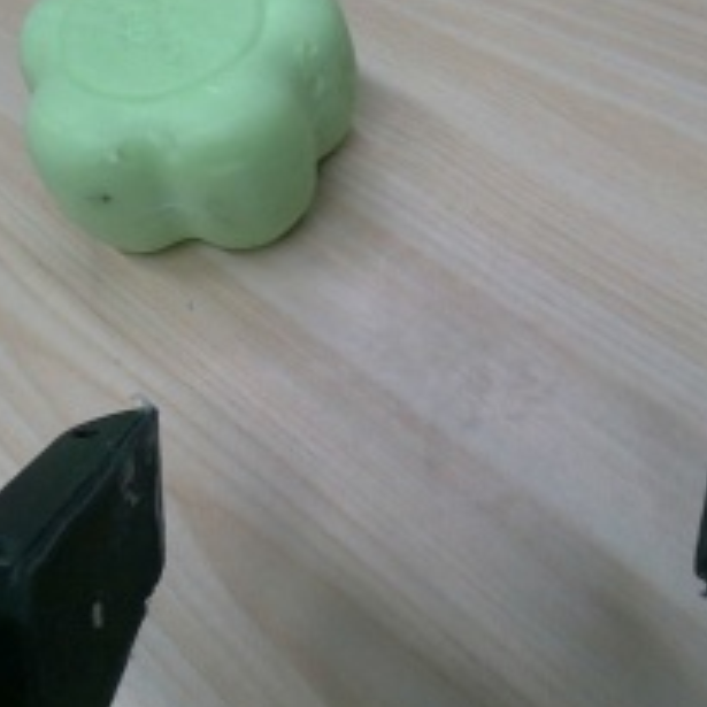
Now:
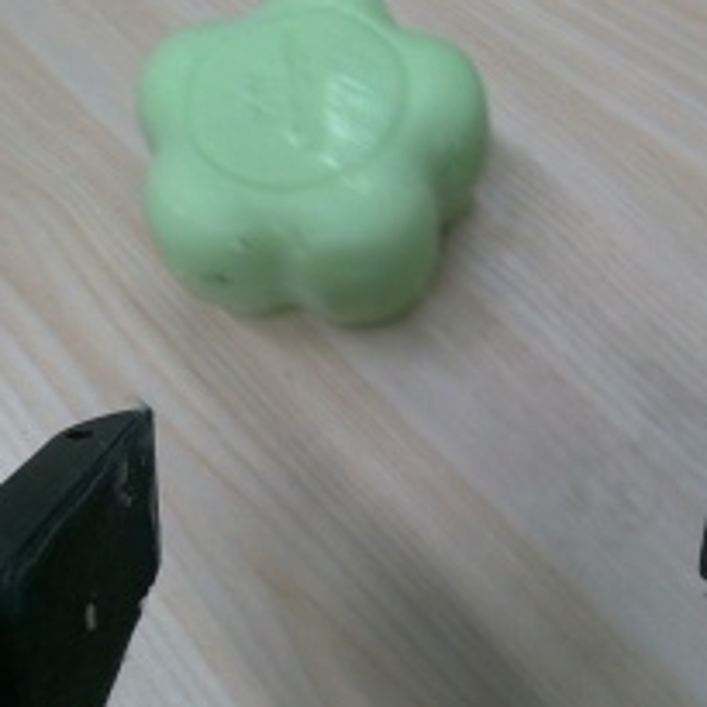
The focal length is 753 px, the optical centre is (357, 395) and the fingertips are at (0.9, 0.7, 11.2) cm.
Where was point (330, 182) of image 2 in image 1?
[195, 88]
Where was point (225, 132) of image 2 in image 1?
[97, 60]
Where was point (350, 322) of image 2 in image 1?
[242, 247]
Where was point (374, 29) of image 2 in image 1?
out of view
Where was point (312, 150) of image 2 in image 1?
[176, 63]
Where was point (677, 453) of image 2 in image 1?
[574, 327]
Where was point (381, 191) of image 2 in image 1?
[243, 91]
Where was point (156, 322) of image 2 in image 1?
[60, 276]
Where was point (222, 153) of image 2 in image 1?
[94, 77]
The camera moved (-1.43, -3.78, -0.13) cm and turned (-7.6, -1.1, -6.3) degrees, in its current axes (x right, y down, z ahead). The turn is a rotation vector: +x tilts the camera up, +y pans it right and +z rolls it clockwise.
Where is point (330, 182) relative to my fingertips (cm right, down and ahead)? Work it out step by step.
Same point in image 1: (195, 88)
Lens distortion: small
Corrected for the turn = (195, 88) rotated by (7.6, 1.1, 6.3) degrees = (242, -51)
Parallax in y = -51 - 182 = -233 px
Pixels from centre = -51 - 395 = -446 px
Depth = (focal length · move down - pixels from centre · move ahead) / parallax = (753 · (-3.78) - (-446) · (-0.13)) / (-233) = (-2846.34 - 57.98) / (-233) = -2904.32 / (-233) = 12.5 cm
Right of the camera = (x - centre x) · depth / focal length = (330 - 357) · 12.5 / 753 = -0.4 cm
Down from the camera = (y - centre y) · depth / focal length = (182 - 395) · 12.5 / 753 = -3.5 cm
Offset = (right, down, depth) - fingertips = (-0.4, -3.5, 12.5) - (0.9, 0.7, 11.2) = (-1.3, -4.2, 1.3) cm
Is that point where the fingertips would close? no
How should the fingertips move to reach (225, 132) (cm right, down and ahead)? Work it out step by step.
Same point in image 1: (97, 60)
Lens distortion: small
Corrected for the turn = (97, 60) rotated by (7.6, 1.1, 6.3) degrees = (141, -94)
Parallax in y = -94 - 132 = -226 px
Pixels from centre = -94 - 395 = -489 px
Depth = (focal length · move down - pixels from centre · move ahead) / parallax = (753 · (-3.78) - (-489) · (-0.13)) / (-226) = (-2846.34 - 63.57) / (-226) = -2909.91 / (-226) = 12.9 cm
Right of the camera = (x - centre x) · depth / focal length = (225 - 357) · 12.9 / 753 = -2.3 cm
Down from the camera = (y - centre y) · depth / focal length = (132 - 395) · 12.9 / 753 = -4.5 cm
Offset = (right, down, depth) - fingertips = (-2.3, -4.5, 12.9) - (0.9, 0.7, 11.2) = (-3.2, -5.2, 1.7) cm
Is that point where the fingertips would close? no
